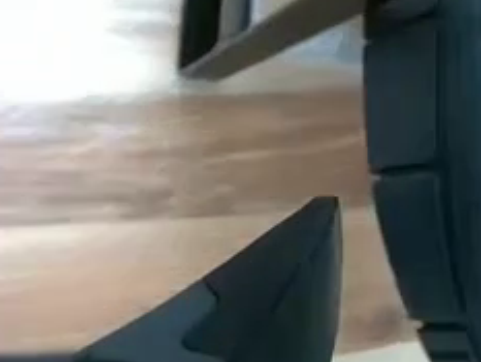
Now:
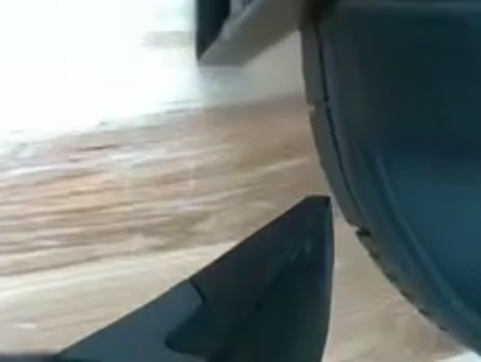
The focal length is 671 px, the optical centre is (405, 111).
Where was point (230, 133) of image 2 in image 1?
[202, 120]
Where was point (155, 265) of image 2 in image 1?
[125, 232]
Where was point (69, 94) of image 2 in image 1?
[63, 67]
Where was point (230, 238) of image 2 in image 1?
[193, 215]
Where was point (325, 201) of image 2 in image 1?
on the gripper
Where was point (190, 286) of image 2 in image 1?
on the gripper
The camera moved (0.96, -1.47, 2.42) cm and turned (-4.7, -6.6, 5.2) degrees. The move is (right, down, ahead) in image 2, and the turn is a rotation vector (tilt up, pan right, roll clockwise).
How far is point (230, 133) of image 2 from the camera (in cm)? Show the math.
Match in image 1: (202, 120)
Lens distortion: small
With the camera's turn undone = (202, 120) rotated by (4.7, 6.6, -5.2) degrees = (283, 80)
Disparity in x = 283 - 230 = 53 px
Pixels from centre = 283 - 405 = -122 px
Depth = (focal length × move right - pixels from centre × move ahead) / disparity = (671 × 0.96 - (-122) × 2.42) / 53 = (644.16 - (-295.24)) / 53 = 939.4 / 53 = 17.7 cm
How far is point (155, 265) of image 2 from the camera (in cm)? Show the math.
Match in image 1: (125, 232)
Lens distortion: small
With the camera's turn undone = (125, 232) rotated by (4.7, 6.6, -5.2) degrees = (224, 192)
Disparity in y = 192 - 265 = -73 px
Pixels from centre = 192 - 111 = 81 px
Depth = (focal length × move down - pixels from centre × move ahead) / disparity = (671 × (-1.47) - 81 × 2.42) / (-73) = (-986.37 - 196.02) / (-73) = -1182.39 / (-73) = 16.2 cm
